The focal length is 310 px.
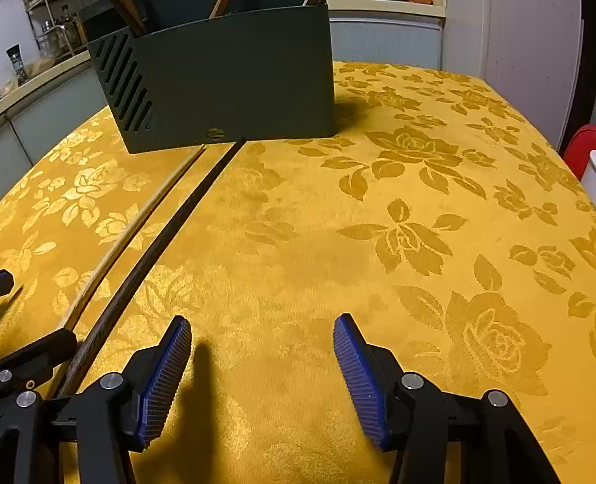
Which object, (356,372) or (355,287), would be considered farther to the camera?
(355,287)

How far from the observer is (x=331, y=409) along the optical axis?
0.344ft

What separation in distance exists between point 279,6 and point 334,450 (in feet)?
0.96

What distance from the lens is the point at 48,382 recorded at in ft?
0.35

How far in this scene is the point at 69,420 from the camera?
0.06m

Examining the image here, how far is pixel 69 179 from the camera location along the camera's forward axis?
0.835 feet

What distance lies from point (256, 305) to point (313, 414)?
58mm

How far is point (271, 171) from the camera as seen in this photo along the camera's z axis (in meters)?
0.22

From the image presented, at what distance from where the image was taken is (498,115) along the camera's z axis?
290mm

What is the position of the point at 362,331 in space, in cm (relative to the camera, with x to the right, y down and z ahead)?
(2.9, 3.9, 12.8)

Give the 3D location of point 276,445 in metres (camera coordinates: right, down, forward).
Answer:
(-0.006, 0.075, 0.096)

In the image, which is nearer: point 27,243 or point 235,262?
point 235,262

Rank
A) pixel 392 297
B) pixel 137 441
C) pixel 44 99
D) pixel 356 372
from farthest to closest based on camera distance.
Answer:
pixel 44 99 > pixel 392 297 > pixel 356 372 > pixel 137 441

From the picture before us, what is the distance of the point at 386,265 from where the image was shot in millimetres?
152

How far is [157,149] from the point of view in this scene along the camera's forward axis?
0.27m

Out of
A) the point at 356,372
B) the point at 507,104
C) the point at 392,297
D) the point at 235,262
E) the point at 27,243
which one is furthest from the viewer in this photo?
the point at 507,104

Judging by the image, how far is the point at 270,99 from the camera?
0.23 m

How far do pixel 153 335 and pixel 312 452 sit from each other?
90 millimetres

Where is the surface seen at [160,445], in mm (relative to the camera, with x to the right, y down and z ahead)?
(-52, 82, 93)

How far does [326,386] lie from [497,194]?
0.18 metres

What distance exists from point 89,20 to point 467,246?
33.3 centimetres

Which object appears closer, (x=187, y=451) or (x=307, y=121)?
(x=187, y=451)

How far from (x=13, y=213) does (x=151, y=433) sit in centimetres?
32.9
